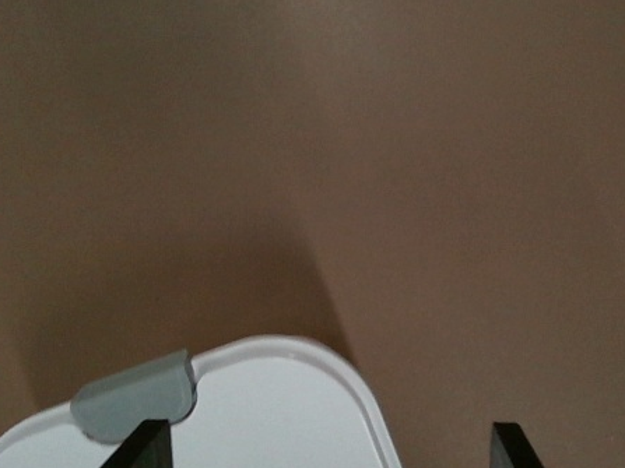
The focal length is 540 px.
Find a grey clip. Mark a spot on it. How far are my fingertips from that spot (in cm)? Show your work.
Where the fingertips would meet: pixel (331, 451), depth ~ 16.4 cm
Grey clip: pixel (157, 390), depth ~ 27.8 cm
Ahead = object depth - fingertip depth = 27.8 - 16.4 = 11.4 cm
Right of the fingertips ~ -9.7 cm
Down from the fingertips ~ 1.2 cm
Total distance = sqrt(ahead**2 + right**2 + down**2) = sqrt(11.4**2 + (-9.7)**2 + 1.2**2) = 15.0 cm
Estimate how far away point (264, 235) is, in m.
0.432
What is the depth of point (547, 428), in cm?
43.7
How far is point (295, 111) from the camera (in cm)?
42.9
